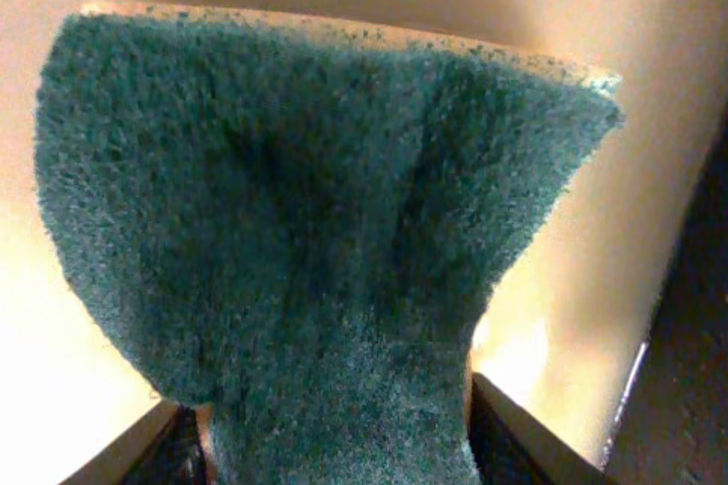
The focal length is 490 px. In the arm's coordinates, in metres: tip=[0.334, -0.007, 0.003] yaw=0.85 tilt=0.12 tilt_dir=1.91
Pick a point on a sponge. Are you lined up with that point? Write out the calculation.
Sponge: pixel (306, 228)
Spot straight below the gripper: (334, 374)
Error right in the picture ≈ -0.005 m
Error up in the picture ≈ 0.042 m
Picture right, in the arm's axes = (cos(yaw), sin(yaw)) = (cos(0.85), sin(0.85)) = (0.660, 0.751)
Picture up, in the arm's axes = (-sin(yaw), cos(yaw)) = (-0.751, 0.660)
Move = error right × picture right + error up × picture up = -0.005 × (0.660, 0.751) + 0.042 × (-0.751, 0.660) = (-0.035, 0.024) m
Target = tip + move = (0.334, -0.007) + (-0.035, 0.024) = (0.299, 0.017) m
Length of the move = √((-0.035)² + 0.024²) = 0.042 m
Lined up (within 0.02 m)? 0.042 ≥ 0.02, so no
